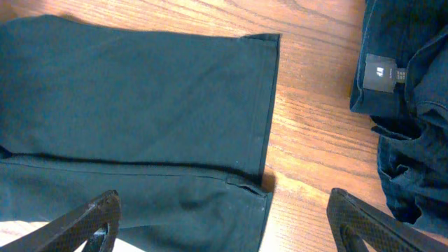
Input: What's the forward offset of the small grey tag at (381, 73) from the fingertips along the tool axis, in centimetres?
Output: 16.3 cm
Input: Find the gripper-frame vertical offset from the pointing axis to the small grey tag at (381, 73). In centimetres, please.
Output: 2.3 cm up
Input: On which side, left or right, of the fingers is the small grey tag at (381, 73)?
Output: Right
